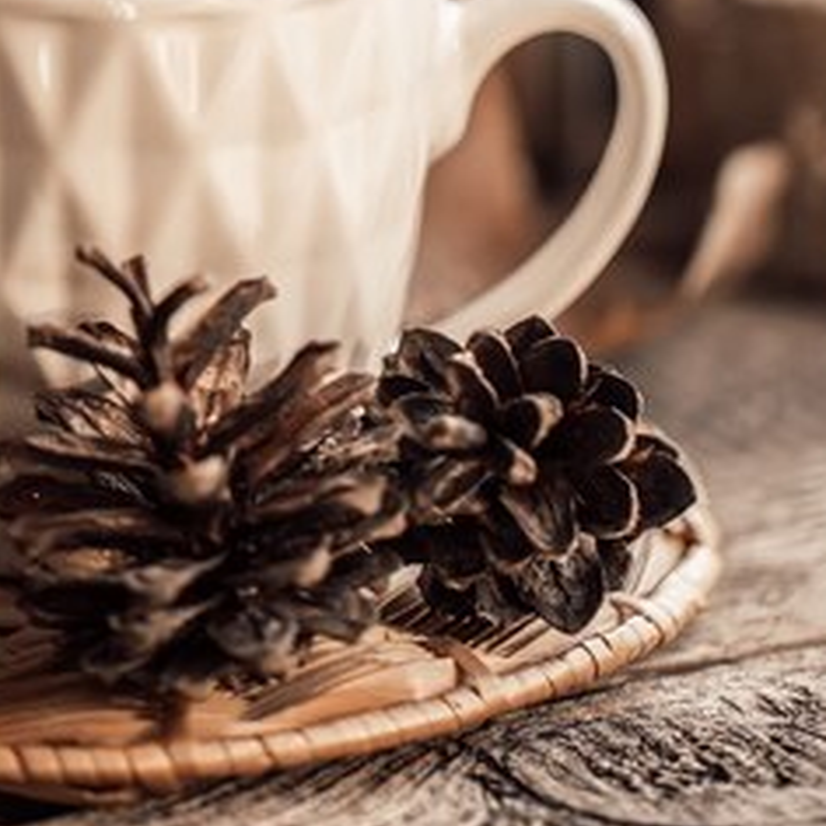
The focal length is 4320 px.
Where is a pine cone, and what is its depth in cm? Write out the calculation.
Position in the image: (194, 495)
Opposite edges: (82, 253), (285, 673)
Apparent size = sqrt((285 - 82)^2 + (673 - 253)^2) = 466 px
Physical size: about 5.8 cm
Depth = focal length * physical size / apparent size = 4320 * 5.8 / 466 = 53.8 cm
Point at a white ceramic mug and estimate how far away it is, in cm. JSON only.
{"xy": [127, 106], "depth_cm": 55.1}
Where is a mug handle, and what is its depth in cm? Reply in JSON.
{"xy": [624, 145], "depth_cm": 58.6}
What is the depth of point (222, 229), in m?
0.558
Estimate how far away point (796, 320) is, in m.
0.687
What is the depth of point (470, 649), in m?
0.546
